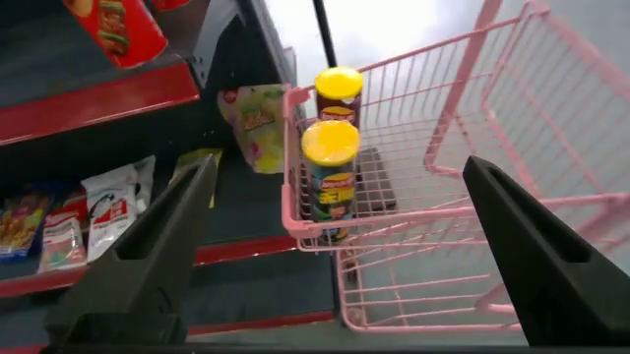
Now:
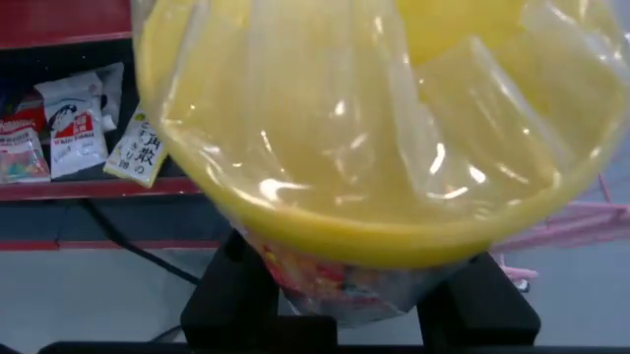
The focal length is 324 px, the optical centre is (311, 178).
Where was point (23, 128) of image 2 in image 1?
[67, 219]
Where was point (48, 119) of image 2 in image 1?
[89, 208]
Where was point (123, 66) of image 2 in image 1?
[155, 159]
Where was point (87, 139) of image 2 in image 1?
[121, 221]
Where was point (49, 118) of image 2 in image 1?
[90, 207]
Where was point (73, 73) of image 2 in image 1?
[112, 169]
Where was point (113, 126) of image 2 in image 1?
[145, 208]
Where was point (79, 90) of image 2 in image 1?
[117, 181]
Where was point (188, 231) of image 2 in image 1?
[212, 314]
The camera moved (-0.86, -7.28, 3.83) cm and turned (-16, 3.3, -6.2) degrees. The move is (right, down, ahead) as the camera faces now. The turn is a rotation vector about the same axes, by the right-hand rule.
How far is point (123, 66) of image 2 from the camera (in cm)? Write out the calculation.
In image 1: (155, 159)
Lens distortion: small
Corrected for the turn = (155, 159) rotated by (16, -3.3, 6.2) degrees = (128, 42)
Parallax in y = 42 − 66 = -24 px
Pixels from centre = 42 − 178 = -136 px
Depth = (focal length × move down − pixels from centre × move ahead) / parallax = (324 × (-7.28) − (-136) × 3.83) / (-24) = (-2358.72 − (-520.88)) / (-24) = -1837.84 / (-24) = 76.6 cm
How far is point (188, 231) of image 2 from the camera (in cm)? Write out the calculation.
In image 1: (212, 314)
Lens distortion: small
Corrected for the turn = (212, 314) rotated by (16, -3.3, 6.2) degrees = (190, 207)
Parallax in y = 207 − 231 = -24 px
Pixels from centre = 207 − 178 = 29 px
Depth = (focal length × move down − pixels from centre × move ahead) / parallax = (324 × (-7.28) − 29 × 3.83) / (-24) = (-2358.72 − 111.07) / (-24) = -2469.79 / (-24) = 102.9 cm
